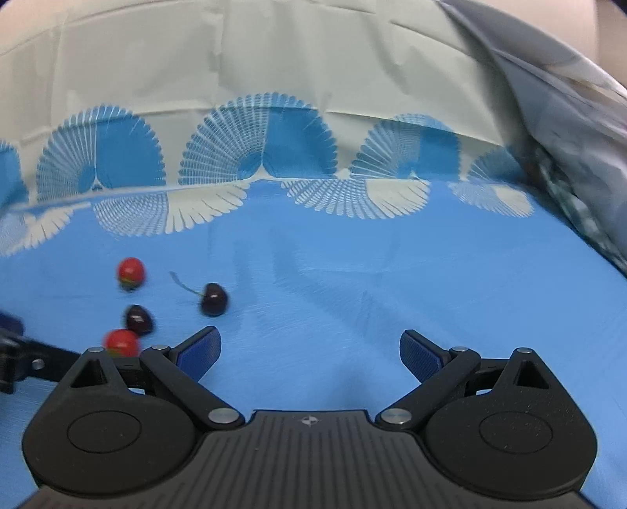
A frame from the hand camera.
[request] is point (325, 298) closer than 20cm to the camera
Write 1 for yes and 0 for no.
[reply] 0
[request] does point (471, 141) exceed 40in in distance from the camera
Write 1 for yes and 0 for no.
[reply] 0
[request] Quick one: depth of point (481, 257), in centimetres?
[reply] 33cm
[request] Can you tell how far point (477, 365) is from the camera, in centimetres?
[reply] 8cm
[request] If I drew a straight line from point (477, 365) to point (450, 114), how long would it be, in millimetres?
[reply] 585mm
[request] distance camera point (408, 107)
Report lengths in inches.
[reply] 19in
